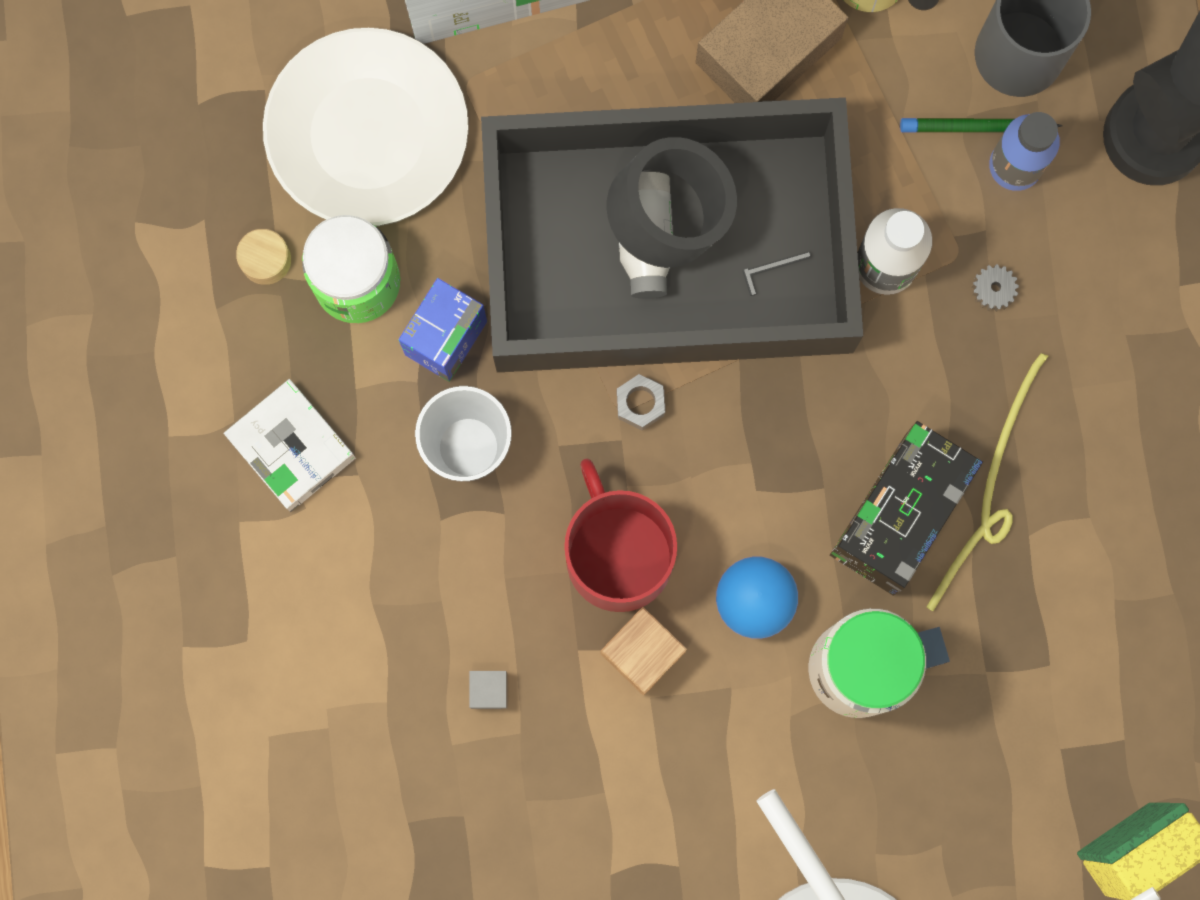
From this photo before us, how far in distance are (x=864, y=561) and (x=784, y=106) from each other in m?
0.379

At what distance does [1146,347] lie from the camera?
1.952 metres

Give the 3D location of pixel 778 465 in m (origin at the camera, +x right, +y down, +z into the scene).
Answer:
(0.149, 0.013, 1.938)

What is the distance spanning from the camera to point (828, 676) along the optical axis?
178.8cm

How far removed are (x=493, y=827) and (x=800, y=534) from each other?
13.77 inches

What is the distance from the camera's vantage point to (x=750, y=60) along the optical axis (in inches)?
75.90

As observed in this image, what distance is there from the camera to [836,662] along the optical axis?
1.773 meters

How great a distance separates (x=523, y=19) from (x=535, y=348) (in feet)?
1.025

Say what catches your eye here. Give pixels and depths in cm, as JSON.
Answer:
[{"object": "sponge", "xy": [1144, 850], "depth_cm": 137.7}, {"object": "box", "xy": [443, 329], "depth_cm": 188.4}]

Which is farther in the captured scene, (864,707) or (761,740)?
(761,740)

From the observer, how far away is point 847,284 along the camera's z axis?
1.882 m

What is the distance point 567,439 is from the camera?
1.941 meters

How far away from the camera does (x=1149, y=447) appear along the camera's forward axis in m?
1.940

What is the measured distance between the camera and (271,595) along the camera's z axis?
1.922 meters

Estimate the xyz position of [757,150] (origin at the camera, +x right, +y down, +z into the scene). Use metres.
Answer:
(0.134, -0.255, 1.972)

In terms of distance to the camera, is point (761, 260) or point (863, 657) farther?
point (761, 260)

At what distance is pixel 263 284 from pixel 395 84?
206 millimetres
